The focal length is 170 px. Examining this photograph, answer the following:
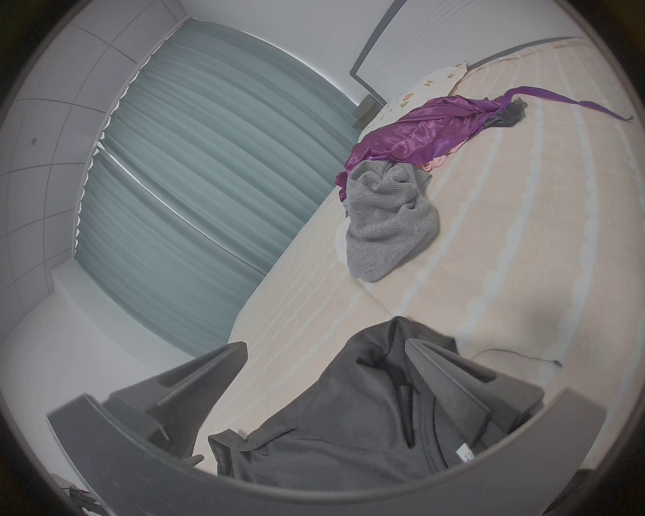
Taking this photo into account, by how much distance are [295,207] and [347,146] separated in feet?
2.327

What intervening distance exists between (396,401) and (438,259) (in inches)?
6.15

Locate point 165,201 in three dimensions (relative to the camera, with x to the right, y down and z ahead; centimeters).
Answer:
(-139.4, -50.7, 117.6)

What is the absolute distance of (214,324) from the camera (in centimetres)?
167.6

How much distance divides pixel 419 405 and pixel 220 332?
2169 mm

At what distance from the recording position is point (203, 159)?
3.745 feet

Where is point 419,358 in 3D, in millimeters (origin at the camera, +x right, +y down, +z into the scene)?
(50, 52, 75)

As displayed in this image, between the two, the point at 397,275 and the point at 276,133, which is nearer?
the point at 397,275

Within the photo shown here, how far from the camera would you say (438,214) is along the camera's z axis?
0.729ft

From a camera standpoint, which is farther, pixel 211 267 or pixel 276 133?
pixel 211 267

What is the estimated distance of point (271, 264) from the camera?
156.0cm

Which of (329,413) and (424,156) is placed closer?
(329,413)

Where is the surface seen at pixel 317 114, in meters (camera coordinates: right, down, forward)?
(-0.035, -1.205, 1.206)

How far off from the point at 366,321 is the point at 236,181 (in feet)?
4.849

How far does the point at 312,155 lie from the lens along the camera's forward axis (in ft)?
4.313

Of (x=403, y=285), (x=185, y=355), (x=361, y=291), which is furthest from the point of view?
(x=185, y=355)

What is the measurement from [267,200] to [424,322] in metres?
1.443

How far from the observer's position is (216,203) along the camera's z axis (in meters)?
1.295

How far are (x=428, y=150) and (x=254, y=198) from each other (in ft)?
4.412

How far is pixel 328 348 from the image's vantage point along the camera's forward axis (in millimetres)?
248

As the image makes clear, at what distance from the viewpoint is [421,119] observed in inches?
10.63

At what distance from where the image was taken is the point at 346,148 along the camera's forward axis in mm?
1356

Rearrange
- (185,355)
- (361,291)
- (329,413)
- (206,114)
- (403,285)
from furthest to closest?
(185,355), (206,114), (361,291), (403,285), (329,413)
